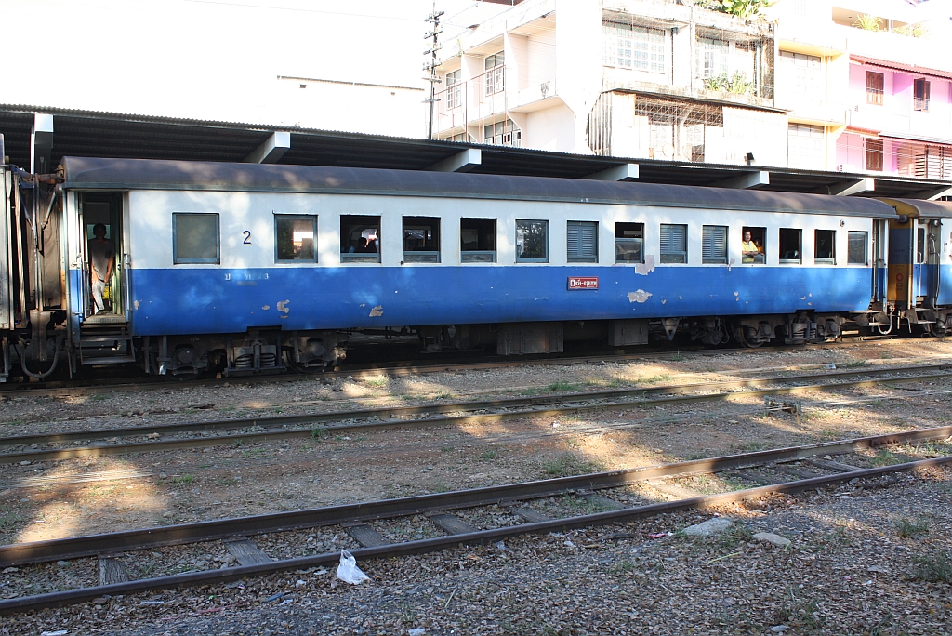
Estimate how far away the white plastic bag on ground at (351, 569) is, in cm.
470.3
